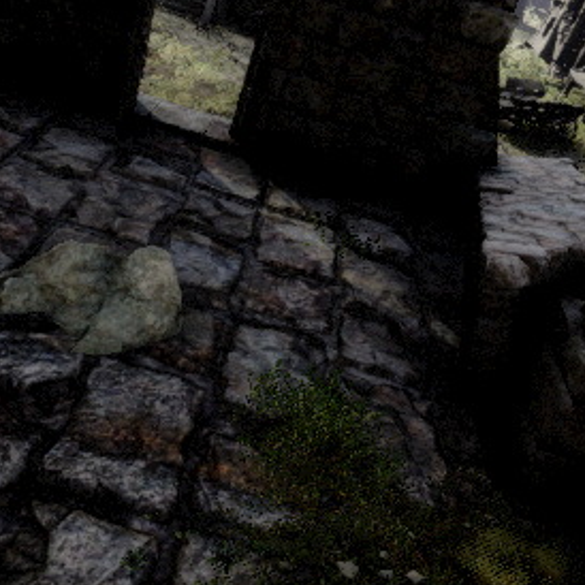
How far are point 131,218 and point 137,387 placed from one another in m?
2.45

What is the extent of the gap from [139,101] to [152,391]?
5653 mm

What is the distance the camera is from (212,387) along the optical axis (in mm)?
5304

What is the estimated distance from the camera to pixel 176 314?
5.68 meters

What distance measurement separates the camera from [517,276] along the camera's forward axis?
5462 millimetres

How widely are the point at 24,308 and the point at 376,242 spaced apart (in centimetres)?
432

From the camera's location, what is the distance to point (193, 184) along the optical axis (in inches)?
315

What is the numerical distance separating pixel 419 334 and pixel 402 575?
8.48ft

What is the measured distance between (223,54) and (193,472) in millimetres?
16205

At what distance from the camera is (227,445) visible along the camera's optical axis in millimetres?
4895

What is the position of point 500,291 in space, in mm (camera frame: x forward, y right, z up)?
(5475, 1569, 24)

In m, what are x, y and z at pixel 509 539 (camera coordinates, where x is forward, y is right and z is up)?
(4.82, 1.40, -1.62)

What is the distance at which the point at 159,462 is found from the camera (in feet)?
15.0

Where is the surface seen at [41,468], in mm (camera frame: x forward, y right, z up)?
(4222, -1591, -1101)

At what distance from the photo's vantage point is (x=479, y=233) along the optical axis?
6.58 meters

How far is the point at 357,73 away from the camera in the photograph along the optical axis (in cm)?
854

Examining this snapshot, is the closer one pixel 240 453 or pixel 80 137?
pixel 240 453

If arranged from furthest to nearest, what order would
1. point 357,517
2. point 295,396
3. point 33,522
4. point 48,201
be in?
point 48,201
point 295,396
point 357,517
point 33,522

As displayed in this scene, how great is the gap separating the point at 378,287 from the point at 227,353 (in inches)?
91.2

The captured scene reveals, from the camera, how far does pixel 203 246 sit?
22.8 ft

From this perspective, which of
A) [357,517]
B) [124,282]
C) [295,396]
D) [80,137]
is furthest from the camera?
[80,137]

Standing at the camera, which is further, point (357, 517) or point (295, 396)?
point (295, 396)

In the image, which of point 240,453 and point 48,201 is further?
point 48,201
